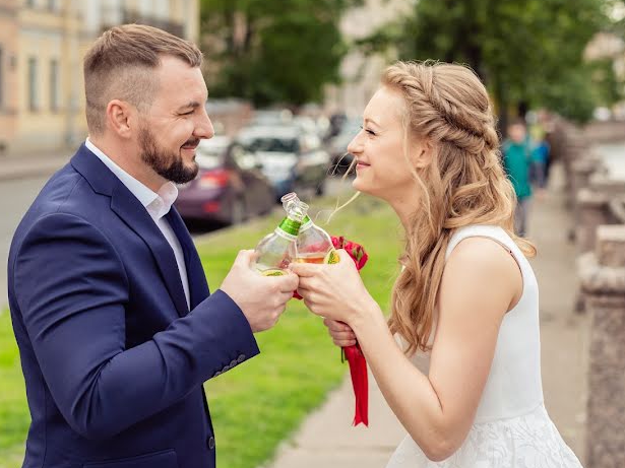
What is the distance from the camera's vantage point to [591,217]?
44.6ft

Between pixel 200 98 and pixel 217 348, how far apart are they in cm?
61

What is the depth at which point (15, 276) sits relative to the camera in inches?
99.0

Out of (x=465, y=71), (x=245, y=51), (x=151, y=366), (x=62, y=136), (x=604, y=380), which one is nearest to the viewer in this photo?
(x=151, y=366)

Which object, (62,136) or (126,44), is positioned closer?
(126,44)

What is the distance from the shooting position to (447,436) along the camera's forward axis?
8.45 ft

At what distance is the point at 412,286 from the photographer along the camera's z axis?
9.07ft

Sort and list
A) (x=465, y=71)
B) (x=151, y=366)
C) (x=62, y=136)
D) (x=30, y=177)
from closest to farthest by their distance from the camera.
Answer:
(x=151, y=366) → (x=465, y=71) → (x=30, y=177) → (x=62, y=136)

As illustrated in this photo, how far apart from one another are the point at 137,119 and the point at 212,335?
0.55 m

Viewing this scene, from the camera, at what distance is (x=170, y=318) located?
8.61 ft

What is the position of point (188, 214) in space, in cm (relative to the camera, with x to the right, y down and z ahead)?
(-197, -31, 1980)

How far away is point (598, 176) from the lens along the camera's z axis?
1612 centimetres

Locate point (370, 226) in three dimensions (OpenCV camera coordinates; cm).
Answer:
(94, -12, 2031)

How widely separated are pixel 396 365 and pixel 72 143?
47.9 metres

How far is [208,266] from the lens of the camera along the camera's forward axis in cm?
1373

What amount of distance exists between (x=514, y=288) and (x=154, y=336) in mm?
755

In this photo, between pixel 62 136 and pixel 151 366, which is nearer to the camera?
pixel 151 366

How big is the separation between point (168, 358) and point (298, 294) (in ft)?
1.34

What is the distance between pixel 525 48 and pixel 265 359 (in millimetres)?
16933

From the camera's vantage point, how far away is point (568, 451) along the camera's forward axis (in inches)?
112

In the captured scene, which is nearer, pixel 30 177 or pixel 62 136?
pixel 30 177

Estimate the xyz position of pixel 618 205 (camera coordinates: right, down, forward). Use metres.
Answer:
(2.98, -0.28, 12.20)

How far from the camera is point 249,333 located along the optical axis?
8.20 ft
